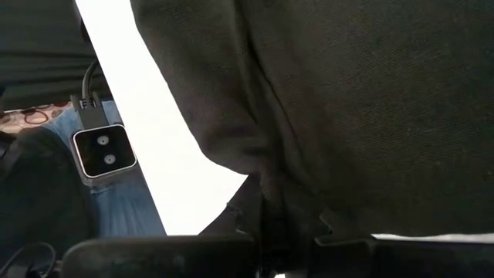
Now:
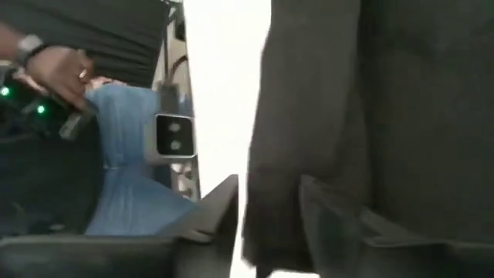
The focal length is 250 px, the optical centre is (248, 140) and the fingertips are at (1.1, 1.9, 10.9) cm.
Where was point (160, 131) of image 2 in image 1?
[91, 149]
